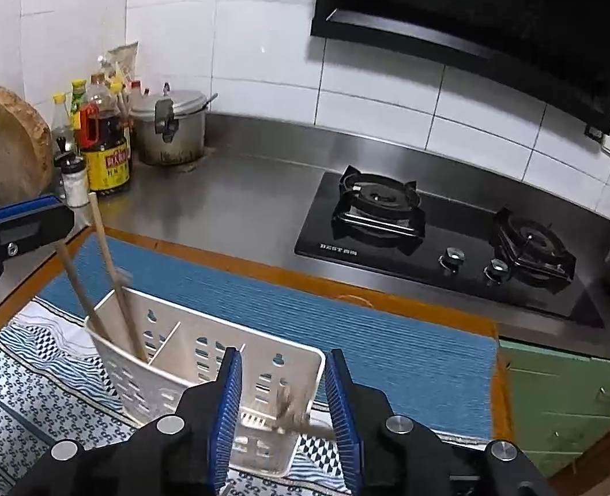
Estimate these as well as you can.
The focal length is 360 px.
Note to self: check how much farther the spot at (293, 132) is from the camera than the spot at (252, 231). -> 0.298 m
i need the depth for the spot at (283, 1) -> 0.807 m
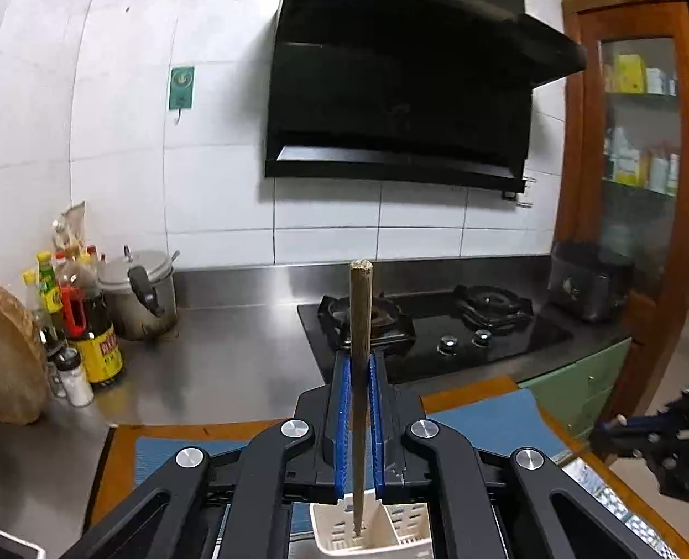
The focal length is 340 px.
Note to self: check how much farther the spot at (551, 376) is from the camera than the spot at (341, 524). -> 0.494 m
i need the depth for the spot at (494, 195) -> 1.152 m
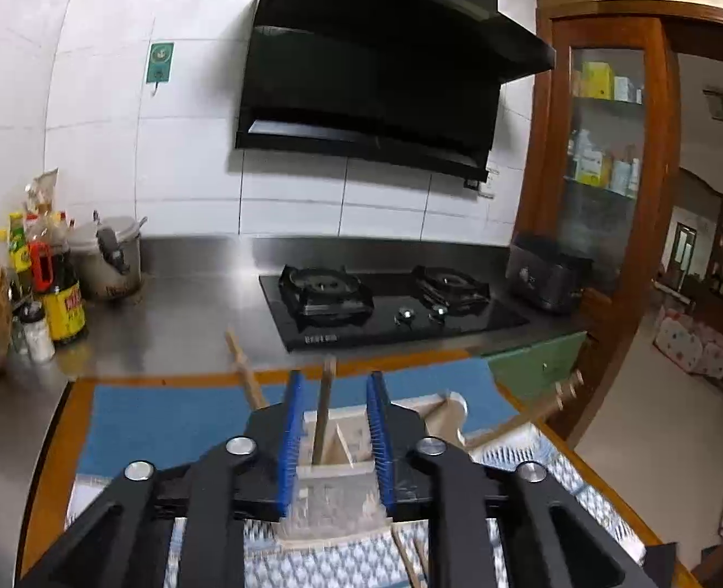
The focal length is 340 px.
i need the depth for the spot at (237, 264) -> 0.992 m
